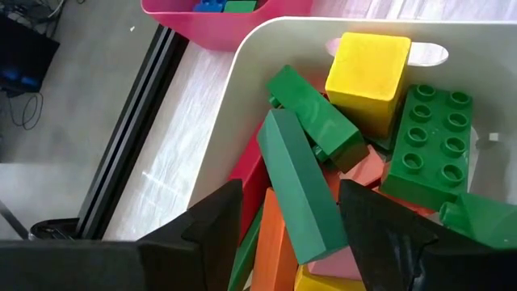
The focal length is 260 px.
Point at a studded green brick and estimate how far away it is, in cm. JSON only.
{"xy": [426, 174], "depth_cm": 11.7}
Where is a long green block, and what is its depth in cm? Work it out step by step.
Pixel: (304, 196)
Edge pixels: (275, 109), (324, 256)
Apparent span = √((324 − 275)² + (256 − 109)²) = 155 px
Actual span ≈ 7.4 cm
Depth = focal length × actual span / apparent span = 260 × 7.4 / 155 = 12.4 cm
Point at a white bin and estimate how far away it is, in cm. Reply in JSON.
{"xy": [286, 41], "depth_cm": 14.6}
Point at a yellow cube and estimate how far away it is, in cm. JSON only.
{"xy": [363, 86], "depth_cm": 11.4}
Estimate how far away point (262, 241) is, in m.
0.15
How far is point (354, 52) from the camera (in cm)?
11.9
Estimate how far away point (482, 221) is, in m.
0.09
